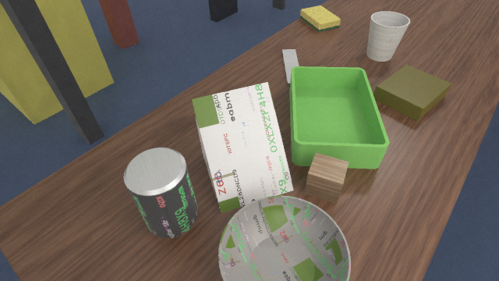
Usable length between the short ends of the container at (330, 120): 21 cm
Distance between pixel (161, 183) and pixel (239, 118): 16 cm
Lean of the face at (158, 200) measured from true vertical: 0°
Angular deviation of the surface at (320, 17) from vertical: 89°
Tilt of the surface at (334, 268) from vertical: 42°
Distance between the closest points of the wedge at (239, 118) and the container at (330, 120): 2 cm
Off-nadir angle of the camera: 44°
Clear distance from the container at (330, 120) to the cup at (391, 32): 13 cm
